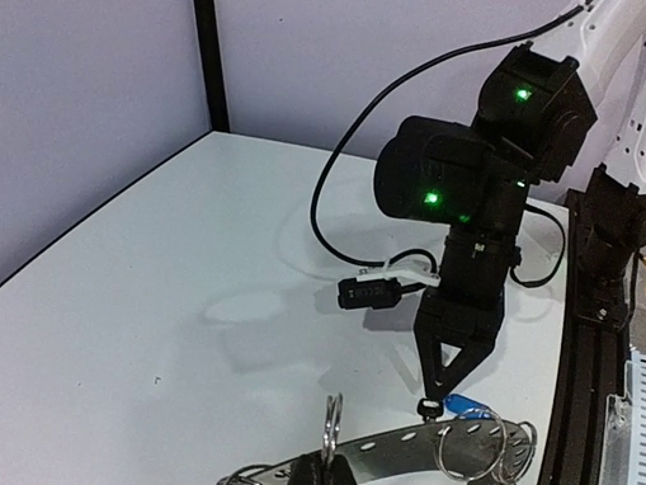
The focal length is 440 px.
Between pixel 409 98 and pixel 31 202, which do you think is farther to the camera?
pixel 409 98

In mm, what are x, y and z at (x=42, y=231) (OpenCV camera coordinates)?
(-448, -17, 597)

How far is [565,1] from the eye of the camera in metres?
0.497

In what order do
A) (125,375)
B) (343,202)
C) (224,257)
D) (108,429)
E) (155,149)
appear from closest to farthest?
1. (108,429)
2. (125,375)
3. (224,257)
4. (343,202)
5. (155,149)

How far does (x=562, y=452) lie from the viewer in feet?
1.045

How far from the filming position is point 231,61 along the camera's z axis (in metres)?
0.831

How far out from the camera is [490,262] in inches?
12.26

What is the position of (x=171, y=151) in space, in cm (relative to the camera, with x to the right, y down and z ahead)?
(-30.4, -18.3, 82.9)

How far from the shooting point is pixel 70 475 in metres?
0.311

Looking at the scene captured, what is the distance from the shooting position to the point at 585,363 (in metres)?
0.392

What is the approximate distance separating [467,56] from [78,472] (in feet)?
2.438

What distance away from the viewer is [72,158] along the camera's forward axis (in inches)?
24.24

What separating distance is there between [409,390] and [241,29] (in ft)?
2.351

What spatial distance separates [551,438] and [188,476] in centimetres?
32.3

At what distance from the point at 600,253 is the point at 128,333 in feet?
1.842

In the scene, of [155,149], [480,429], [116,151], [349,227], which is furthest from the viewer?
[155,149]

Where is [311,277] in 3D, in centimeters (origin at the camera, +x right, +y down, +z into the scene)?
(-1.4, 4.1, 51.7)

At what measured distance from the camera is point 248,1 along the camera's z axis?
0.730 m

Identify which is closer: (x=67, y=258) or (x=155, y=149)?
(x=67, y=258)

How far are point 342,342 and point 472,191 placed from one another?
22.1 centimetres

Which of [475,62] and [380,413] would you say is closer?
[380,413]

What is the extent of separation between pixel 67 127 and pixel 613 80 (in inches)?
33.40

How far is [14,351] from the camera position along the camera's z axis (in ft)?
1.386
